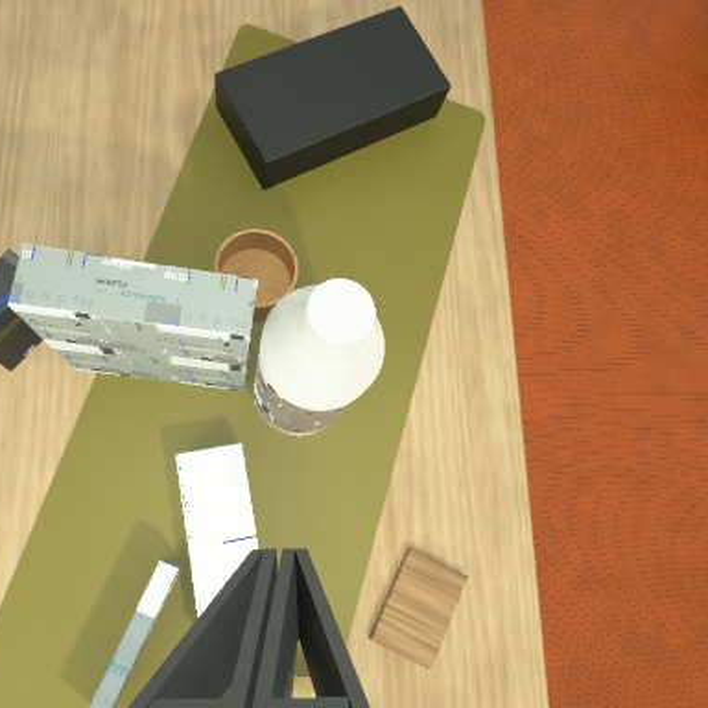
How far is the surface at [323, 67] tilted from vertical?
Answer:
around 90°
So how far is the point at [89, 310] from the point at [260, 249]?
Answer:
around 7 inches
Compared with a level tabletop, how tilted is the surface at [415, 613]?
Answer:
around 0°
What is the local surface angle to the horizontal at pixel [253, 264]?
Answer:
around 0°
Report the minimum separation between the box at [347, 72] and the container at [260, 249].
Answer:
around 2 inches
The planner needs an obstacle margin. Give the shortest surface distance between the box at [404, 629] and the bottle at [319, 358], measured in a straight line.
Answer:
around 4 inches
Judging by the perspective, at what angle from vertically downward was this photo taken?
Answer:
around 17°
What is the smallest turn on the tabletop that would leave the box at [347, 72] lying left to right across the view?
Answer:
around 30°
